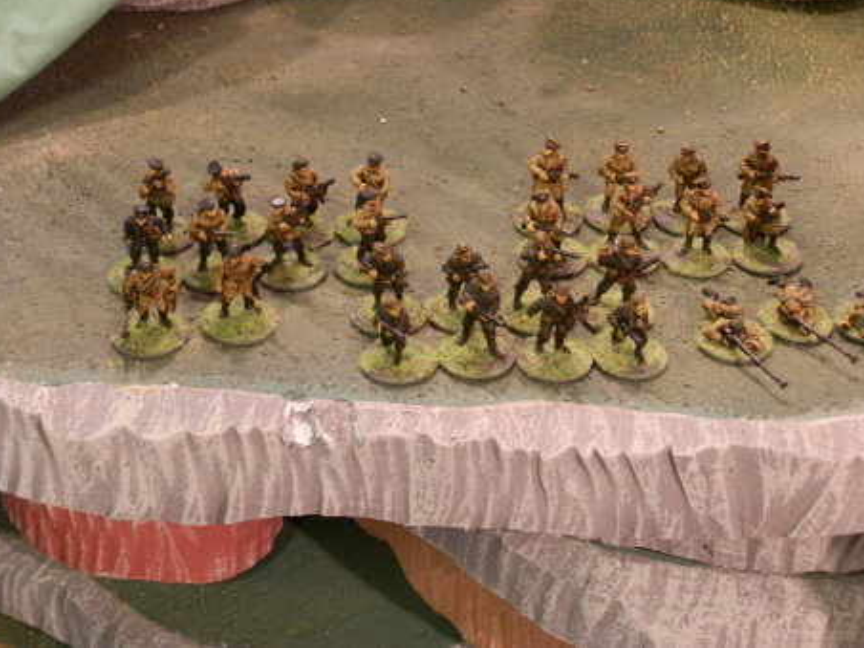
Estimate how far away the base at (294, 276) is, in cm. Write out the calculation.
Edges: (269, 270), (322, 281)
True size: about 1.9 cm
Size in pixels = sqrt((322 - 269)^2 + (281 - 270)^2) = 54 px
Focal length: about 1800 px
Depth = focal length * true size / size in pixels = 1800 * 1.9 / 54 = 63.3 cm
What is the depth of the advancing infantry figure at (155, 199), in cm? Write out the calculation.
Edges: (166, 166), (166, 231)
True size: about 2.3 cm
Size in pixels = 231 - 166 = 65 px
Depth = focal length * true size / size in pixels = 1800 * 2.3 / 65 = 63.7 cm
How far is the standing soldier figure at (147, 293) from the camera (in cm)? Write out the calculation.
Edges: (164, 262), (164, 325)
True size: about 2.1 cm
Size in pixels = 325 - 262 = 63 px
Depth = focal length * true size / size in pixels = 1800 * 2.1 / 63 = 60.0 cm
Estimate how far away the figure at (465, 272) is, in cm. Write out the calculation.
Edges: (483, 258), (447, 302)
True size: about 1.9 cm
Size in pixels = sqrt((483 - 447)^2 + (302 - 258)^2) = 57 px
Depth = focal length * true size / size in pixels = 1800 * 1.9 / 57 = 60.0 cm
